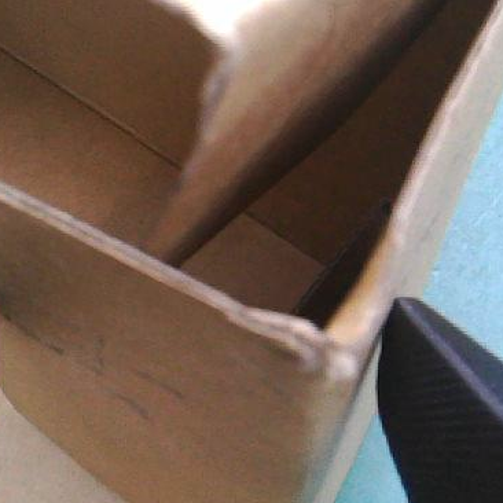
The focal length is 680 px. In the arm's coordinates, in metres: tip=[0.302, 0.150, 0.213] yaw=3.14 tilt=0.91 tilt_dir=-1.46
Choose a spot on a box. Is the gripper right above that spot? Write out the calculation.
Box: pixel (146, 177)
Where the gripper would land: (234, 453)
Offset right in the image ~ -0.034 m
Offset up in the image ~ 0.105 m
Image right, in the arm's axes = (cos(yaw), sin(yaw)) = (cos(3.14), sin(3.14)) = (-1.000, 0.002)
Image up, in the arm's axes = (-sin(yaw), cos(yaw)) = (-0.002, -1.000)
Move = offset right * image right + offset up * image up = -0.034 * (-1.000, 0.002) + 0.105 * (-0.002, -1.000) = (0.034, -0.105) m
New position = tip + move = (0.302, 0.150) + (0.034, -0.105) = (0.336, 0.045) m
Length of the move = sqrt(0.034**2 + (-0.105)**2) = 0.110 m
Lined up (within 0.02 m)? 0.110 >= 0.02, so no
